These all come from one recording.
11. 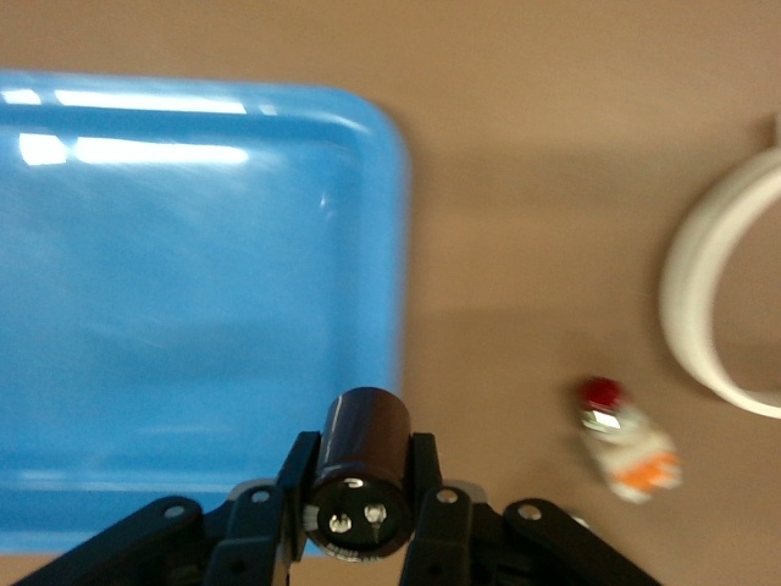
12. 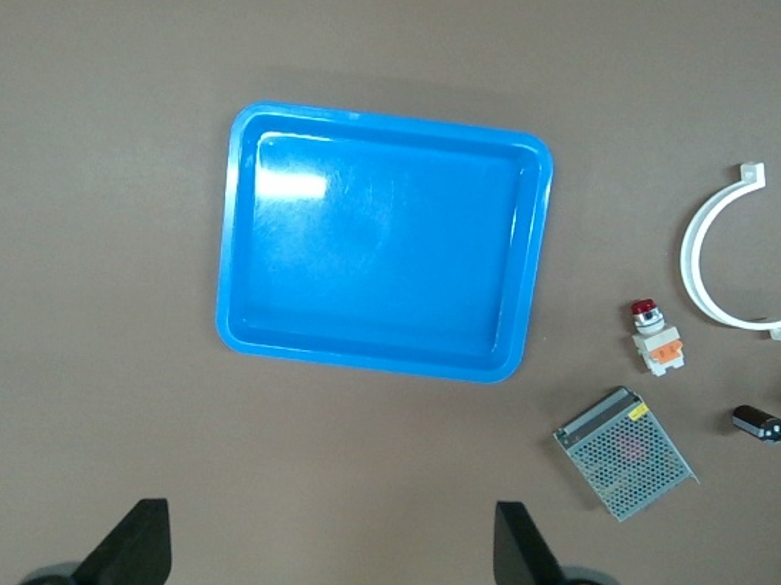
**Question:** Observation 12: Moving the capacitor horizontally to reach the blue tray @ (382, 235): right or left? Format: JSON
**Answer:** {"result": "left"}

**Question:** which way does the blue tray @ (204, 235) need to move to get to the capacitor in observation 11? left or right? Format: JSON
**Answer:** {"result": "right"}

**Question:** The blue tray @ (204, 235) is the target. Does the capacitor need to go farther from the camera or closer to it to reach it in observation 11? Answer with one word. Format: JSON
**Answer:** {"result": "farther"}

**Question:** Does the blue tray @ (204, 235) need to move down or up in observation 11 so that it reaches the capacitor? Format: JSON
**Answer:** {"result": "down"}

